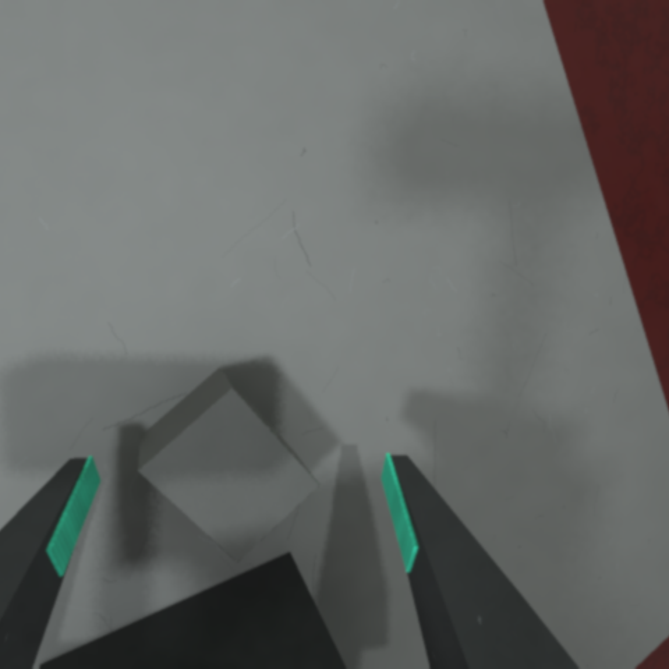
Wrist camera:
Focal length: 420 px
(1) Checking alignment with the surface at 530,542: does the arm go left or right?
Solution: right
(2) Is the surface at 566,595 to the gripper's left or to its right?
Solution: right
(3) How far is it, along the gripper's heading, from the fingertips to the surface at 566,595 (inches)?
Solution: 1 in
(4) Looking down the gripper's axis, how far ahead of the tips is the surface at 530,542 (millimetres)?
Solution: 36 mm
